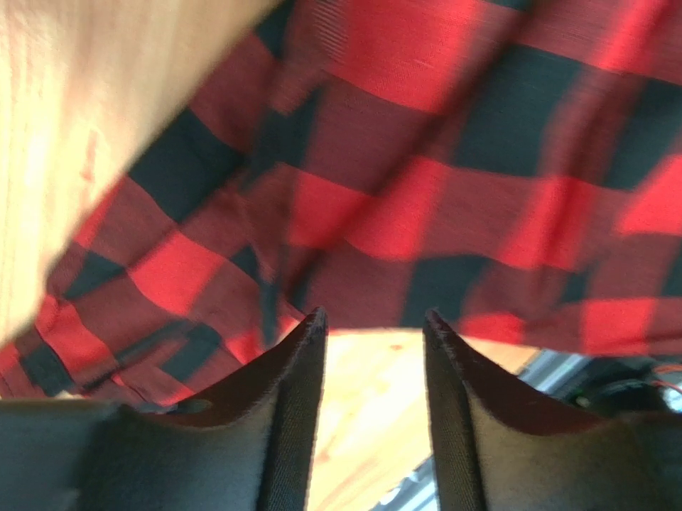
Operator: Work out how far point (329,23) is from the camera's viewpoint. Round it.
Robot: 14 cm.
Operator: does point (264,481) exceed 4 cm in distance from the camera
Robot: Yes.
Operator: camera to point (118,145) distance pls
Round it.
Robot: 17 cm.
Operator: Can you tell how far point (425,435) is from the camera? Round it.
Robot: 32 cm.
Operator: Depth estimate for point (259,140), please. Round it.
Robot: 17 cm.
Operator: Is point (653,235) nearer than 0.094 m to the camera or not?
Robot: No.
